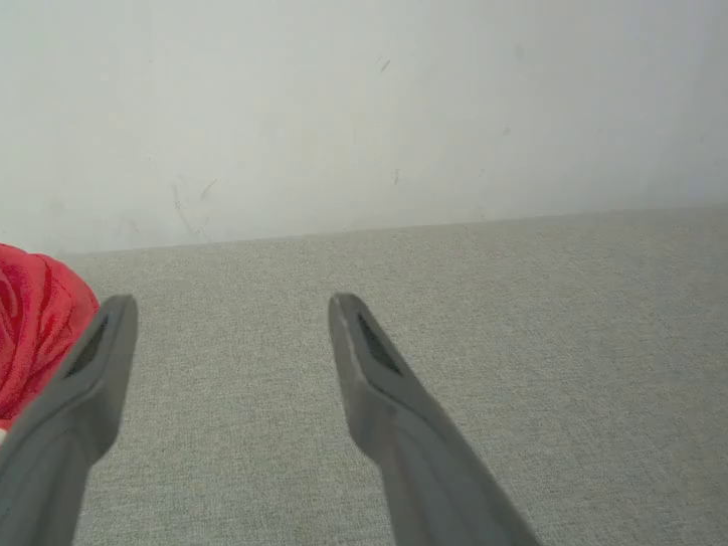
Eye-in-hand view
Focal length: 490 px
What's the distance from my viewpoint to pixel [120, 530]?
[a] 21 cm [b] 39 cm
a
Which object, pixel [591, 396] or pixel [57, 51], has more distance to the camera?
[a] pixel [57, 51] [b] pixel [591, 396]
a
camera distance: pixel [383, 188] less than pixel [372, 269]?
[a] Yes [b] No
b
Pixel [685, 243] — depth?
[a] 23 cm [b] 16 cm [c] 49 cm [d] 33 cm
c
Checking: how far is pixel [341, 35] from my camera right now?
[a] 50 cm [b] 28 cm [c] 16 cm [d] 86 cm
a
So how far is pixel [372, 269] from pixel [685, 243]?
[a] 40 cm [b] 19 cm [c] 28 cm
c
